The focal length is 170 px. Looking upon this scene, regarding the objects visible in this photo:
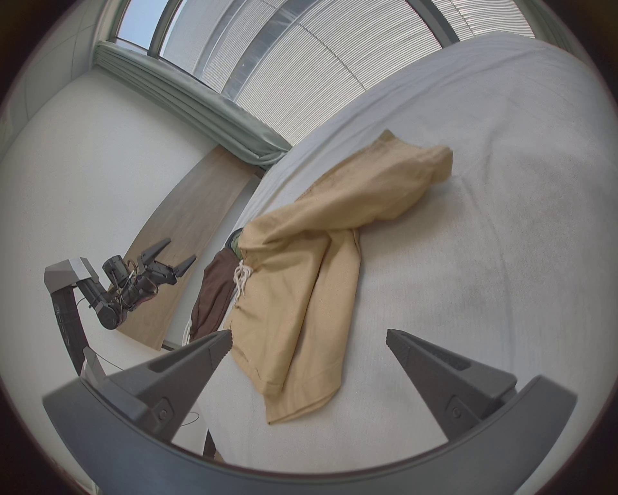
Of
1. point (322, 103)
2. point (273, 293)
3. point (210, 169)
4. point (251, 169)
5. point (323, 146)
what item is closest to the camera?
point (273, 293)

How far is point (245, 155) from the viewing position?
3.780ft

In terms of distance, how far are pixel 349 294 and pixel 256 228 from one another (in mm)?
309

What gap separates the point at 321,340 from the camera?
5.46 inches

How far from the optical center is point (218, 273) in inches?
20.10

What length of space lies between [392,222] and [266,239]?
22.1 centimetres

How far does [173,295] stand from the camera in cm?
72.9

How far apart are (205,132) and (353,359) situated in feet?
5.179

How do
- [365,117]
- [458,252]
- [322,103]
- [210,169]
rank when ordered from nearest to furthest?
[458,252]
[365,117]
[322,103]
[210,169]

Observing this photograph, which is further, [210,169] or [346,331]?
[210,169]

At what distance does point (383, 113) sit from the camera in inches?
13.05

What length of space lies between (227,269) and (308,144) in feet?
2.340

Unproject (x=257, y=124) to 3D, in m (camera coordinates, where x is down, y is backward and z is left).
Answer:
(-0.908, -1.030, 0.377)

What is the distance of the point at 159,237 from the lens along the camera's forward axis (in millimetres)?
746

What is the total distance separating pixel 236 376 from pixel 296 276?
0.213m

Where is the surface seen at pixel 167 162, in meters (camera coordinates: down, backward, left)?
(-0.597, -0.871, 0.992)

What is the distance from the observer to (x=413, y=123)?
0.734 ft

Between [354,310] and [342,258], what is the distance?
0.055 metres

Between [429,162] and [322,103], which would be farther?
[322,103]

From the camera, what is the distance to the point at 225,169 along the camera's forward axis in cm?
112.9

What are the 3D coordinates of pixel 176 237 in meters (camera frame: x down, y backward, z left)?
(-0.057, -0.816, 0.776)

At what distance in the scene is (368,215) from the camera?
0.154m

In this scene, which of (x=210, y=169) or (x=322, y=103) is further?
(x=210, y=169)
